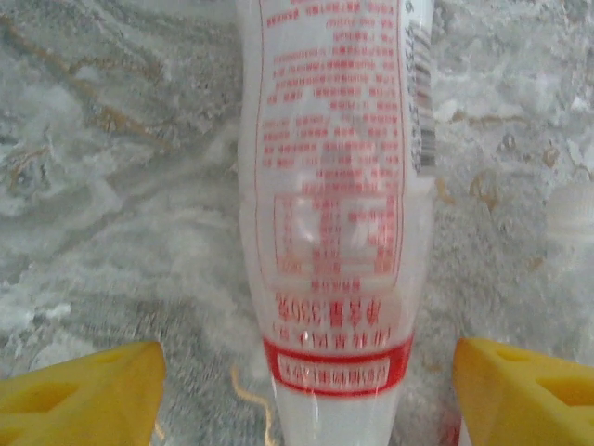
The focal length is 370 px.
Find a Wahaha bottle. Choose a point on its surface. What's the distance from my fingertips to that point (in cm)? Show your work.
Where the fingertips would meet: at (306, 360), depth ≈ 9.3 cm
Wahaha bottle: at (337, 139), depth ≈ 7.9 cm
Ahead = object depth - fingertip depth = 7.9 - 9.3 = -1.4 cm
Right of the fingertips ≈ 0.6 cm
Down from the fingertips ≈ -5.3 cm
Straight-line distance = sqrt(ahead^2 + right^2 + down^2) = sqrt((-1.4)^2 + 0.6^2 + (-5.3)^2) = 5.5 cm
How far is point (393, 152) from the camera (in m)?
0.081
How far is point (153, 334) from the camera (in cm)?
12.7
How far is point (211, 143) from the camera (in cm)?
12.9
